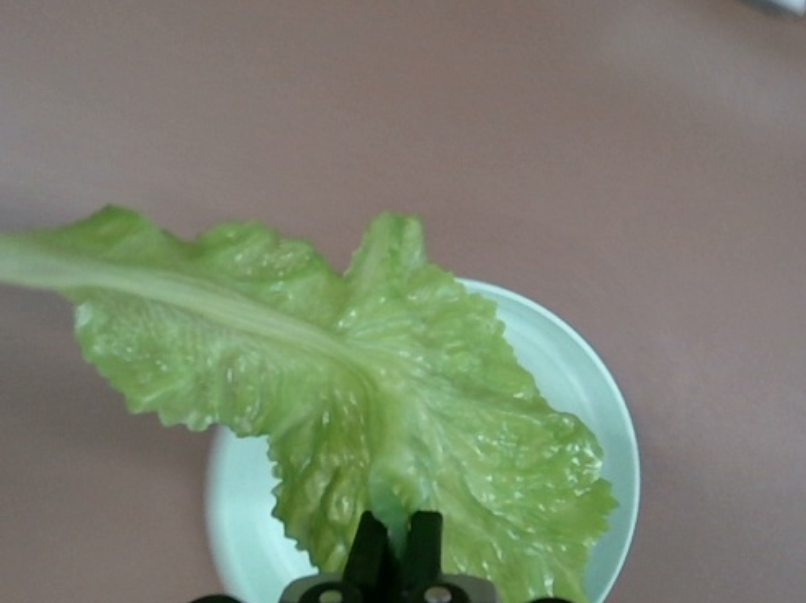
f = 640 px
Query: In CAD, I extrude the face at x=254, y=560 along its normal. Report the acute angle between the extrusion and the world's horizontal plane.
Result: 48 degrees
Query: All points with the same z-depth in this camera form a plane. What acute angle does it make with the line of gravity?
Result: 85 degrees
